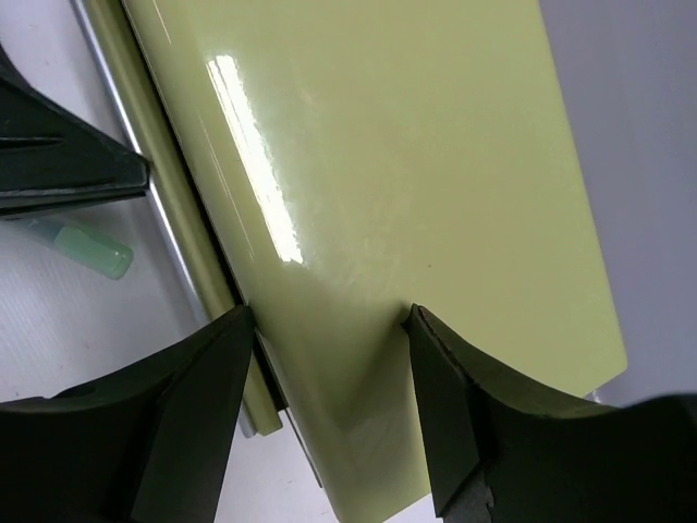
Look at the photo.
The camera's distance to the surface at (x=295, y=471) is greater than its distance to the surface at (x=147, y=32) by 229 millimeters.
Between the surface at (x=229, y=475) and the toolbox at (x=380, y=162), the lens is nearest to the toolbox at (x=380, y=162).
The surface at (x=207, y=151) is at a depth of 132 millimeters.
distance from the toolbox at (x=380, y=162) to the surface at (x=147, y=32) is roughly 82 millimeters
